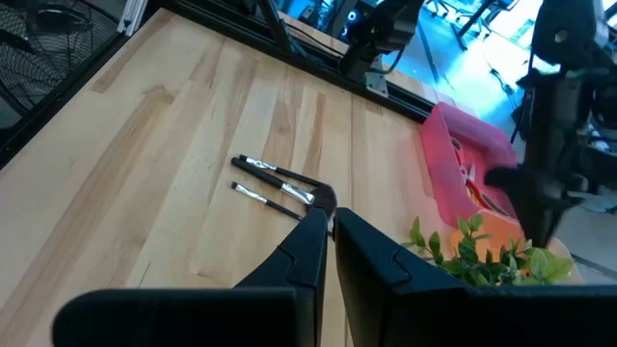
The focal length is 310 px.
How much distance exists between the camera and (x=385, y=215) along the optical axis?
18.36 inches

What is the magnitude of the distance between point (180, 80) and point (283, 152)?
0.180m

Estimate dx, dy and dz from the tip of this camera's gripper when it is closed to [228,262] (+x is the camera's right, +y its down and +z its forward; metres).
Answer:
(-0.091, 0.076, 0.217)

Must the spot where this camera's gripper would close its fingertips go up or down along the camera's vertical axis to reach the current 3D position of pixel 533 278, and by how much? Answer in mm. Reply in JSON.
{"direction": "down", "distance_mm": 73}

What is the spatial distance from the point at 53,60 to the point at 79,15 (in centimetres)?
16.1

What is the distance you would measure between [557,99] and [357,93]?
1.141 ft

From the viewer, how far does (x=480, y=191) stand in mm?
609

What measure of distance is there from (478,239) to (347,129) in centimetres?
27.9

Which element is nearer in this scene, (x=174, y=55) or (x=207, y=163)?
(x=207, y=163)

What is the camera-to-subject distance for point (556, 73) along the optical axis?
0.349 metres

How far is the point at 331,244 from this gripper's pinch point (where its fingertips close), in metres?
0.296

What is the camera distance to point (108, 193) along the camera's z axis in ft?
1.031

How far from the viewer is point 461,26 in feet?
15.303

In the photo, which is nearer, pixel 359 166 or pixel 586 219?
pixel 359 166

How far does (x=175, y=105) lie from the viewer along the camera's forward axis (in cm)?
41.9

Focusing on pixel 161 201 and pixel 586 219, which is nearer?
pixel 161 201

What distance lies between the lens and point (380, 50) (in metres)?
0.562

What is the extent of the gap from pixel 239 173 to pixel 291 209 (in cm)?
8.0

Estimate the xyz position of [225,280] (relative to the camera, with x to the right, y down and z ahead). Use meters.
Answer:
(-0.082, 0.109, 0.313)

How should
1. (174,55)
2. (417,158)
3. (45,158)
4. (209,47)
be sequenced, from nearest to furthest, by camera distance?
(45,158) → (174,55) → (209,47) → (417,158)

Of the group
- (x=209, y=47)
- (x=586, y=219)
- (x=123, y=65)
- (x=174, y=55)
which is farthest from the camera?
(x=586, y=219)

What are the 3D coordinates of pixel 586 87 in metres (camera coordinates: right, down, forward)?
(0.299, -0.091, 0.334)

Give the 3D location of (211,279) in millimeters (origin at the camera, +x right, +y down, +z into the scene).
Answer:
(-94, 105, 309)

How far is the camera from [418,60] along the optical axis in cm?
332.7

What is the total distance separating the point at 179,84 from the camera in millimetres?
445

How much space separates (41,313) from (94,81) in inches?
10.68

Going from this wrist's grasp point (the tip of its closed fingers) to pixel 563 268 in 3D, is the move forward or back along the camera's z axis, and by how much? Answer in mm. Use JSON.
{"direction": "forward", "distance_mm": 144}
